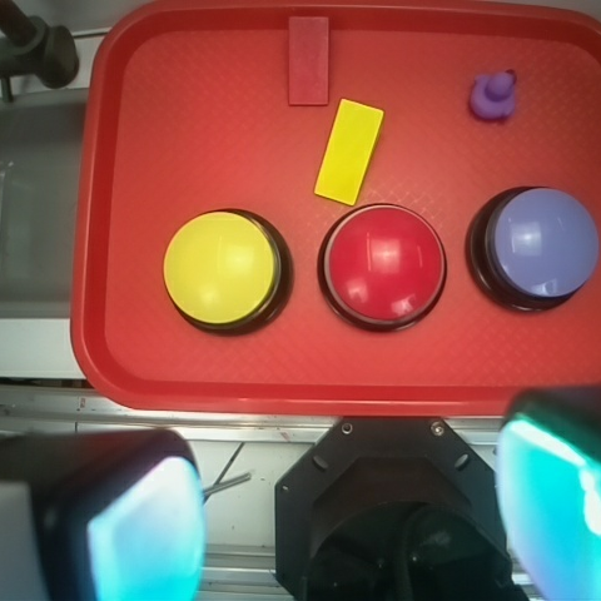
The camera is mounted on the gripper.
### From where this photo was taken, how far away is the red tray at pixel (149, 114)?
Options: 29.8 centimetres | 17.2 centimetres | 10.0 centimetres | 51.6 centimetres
29.8 centimetres

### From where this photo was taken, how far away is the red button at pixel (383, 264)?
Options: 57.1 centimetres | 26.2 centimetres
26.2 centimetres

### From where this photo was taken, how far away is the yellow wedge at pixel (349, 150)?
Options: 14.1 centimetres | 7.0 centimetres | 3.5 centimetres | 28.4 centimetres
28.4 centimetres

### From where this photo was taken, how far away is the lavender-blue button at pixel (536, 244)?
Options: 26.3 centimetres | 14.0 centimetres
26.3 centimetres

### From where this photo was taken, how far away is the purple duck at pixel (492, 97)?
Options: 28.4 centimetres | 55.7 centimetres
28.4 centimetres

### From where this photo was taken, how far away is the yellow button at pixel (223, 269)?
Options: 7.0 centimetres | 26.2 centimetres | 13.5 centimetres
26.2 centimetres

